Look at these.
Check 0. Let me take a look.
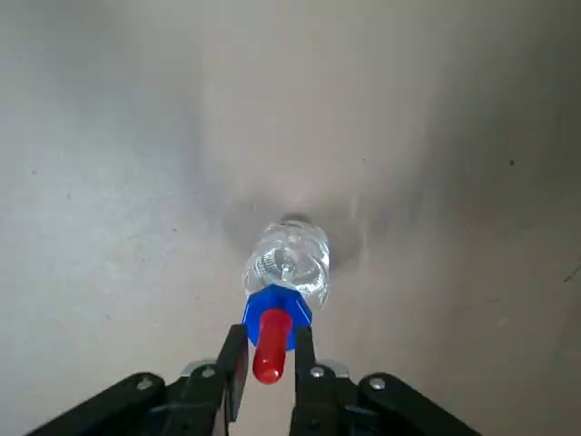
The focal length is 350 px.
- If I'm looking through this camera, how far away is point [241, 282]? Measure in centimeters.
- Approximately 28.9 cm.
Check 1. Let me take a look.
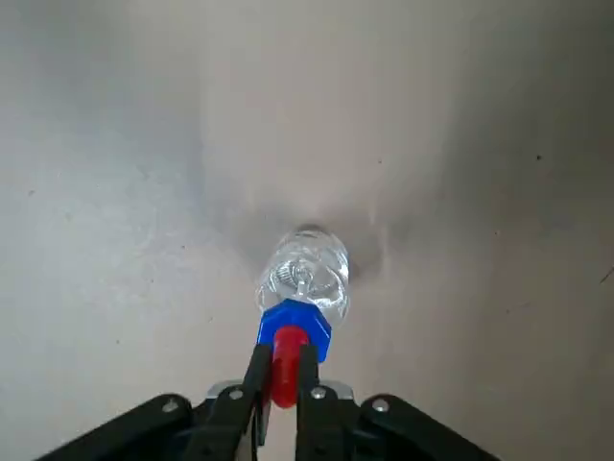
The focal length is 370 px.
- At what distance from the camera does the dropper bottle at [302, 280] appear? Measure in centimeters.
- It's 21.1 cm away.
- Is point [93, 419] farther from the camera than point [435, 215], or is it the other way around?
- My answer is point [93, 419].
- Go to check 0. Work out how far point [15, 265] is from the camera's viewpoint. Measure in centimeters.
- 30.8 cm, roughly.
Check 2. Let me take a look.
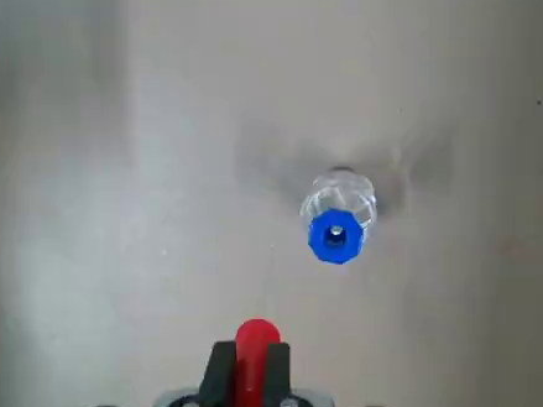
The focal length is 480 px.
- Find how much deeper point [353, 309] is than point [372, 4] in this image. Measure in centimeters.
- Around 6.3 cm, I think.
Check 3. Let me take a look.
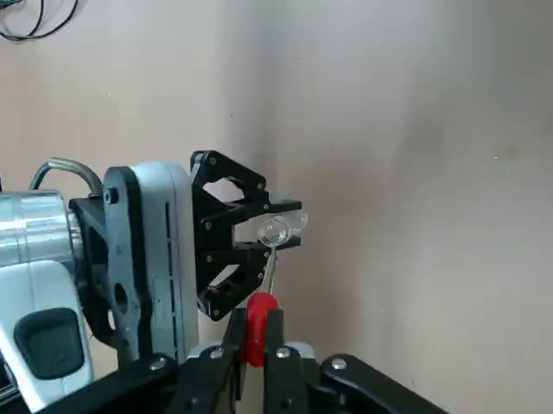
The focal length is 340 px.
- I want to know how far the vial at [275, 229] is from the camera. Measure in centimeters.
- About 28.7 cm.
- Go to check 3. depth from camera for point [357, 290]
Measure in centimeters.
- Point [357, 290] sits about 44.4 cm away.
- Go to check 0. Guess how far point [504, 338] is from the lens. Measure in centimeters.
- Roughly 27.8 cm from the viewpoint.
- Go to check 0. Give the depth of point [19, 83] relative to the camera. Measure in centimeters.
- Its depth is about 26.4 cm.
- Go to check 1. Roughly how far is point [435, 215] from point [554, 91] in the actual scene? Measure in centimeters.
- Around 10.3 cm.
